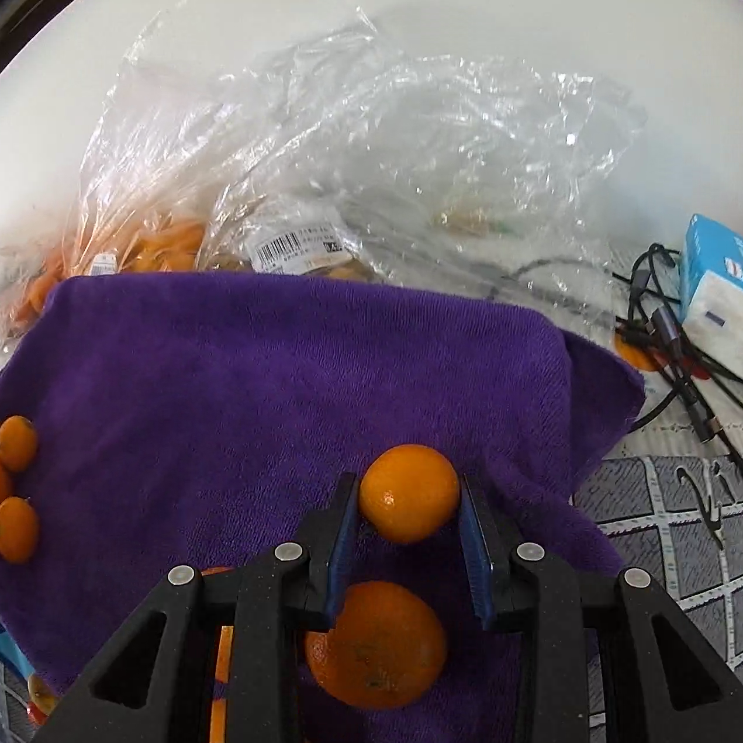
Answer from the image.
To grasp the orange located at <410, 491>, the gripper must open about 3.0 centimetres.
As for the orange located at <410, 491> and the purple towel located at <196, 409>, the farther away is the purple towel.
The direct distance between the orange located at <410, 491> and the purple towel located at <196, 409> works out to 11.4 centimetres.
